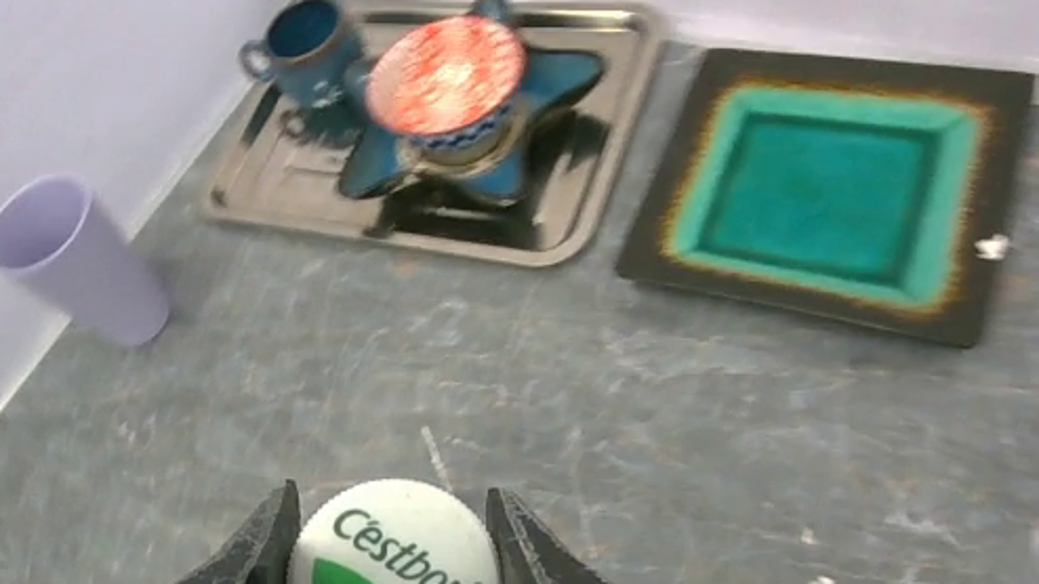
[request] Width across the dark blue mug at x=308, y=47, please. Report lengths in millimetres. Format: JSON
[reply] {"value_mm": 81}
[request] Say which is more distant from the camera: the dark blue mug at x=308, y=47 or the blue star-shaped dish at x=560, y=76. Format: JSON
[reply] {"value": "dark blue mug"}
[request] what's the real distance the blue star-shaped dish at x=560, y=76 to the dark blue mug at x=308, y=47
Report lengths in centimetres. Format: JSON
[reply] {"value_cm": 23.8}
